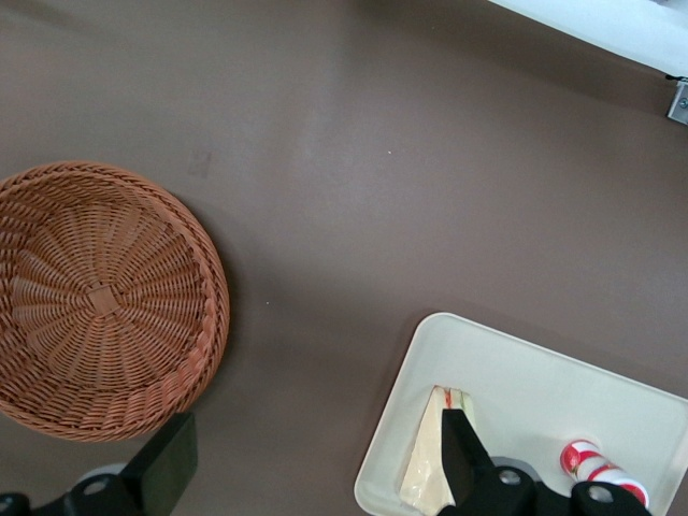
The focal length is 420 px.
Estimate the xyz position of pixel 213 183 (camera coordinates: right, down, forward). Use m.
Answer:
(-0.153, -0.093, 0.476)

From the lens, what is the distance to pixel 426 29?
0.467 metres

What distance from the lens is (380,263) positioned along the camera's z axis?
1.605 feet

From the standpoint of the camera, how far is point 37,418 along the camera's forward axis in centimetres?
44.0

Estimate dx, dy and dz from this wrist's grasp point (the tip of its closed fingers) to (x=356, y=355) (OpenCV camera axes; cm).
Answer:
(2.3, 5.6, 33.5)

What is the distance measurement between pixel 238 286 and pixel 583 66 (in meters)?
0.472

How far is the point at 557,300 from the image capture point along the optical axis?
1.634ft

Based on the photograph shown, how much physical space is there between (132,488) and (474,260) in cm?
44.1

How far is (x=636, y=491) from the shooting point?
43.2 centimetres

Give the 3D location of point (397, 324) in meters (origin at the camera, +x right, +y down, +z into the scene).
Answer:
(0.059, 0.071, 0.496)

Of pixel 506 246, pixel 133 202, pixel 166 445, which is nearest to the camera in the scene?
pixel 166 445

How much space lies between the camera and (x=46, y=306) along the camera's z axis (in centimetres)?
46.9

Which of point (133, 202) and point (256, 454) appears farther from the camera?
point (256, 454)

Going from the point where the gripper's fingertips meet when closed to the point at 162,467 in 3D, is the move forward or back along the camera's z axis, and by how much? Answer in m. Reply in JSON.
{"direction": "back", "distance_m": 0.045}

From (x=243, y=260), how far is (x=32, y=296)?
0.238m

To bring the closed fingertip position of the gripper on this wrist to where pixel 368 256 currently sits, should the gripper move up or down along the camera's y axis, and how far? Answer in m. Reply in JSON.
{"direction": "up", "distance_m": 0.062}

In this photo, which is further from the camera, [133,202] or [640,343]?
[640,343]

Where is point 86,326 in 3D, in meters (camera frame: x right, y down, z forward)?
(-0.296, 0.070, 0.470)

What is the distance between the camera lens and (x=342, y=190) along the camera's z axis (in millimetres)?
481

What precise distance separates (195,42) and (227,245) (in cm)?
22.9

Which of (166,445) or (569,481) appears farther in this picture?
(569,481)

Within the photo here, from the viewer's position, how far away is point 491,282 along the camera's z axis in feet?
1.621

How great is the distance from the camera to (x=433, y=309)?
1.625 ft

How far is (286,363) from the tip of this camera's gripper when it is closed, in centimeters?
34.5

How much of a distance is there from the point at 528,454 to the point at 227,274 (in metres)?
0.426

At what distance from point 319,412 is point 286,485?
10.2cm

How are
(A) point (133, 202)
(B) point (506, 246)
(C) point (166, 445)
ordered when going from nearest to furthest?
(C) point (166, 445)
(A) point (133, 202)
(B) point (506, 246)
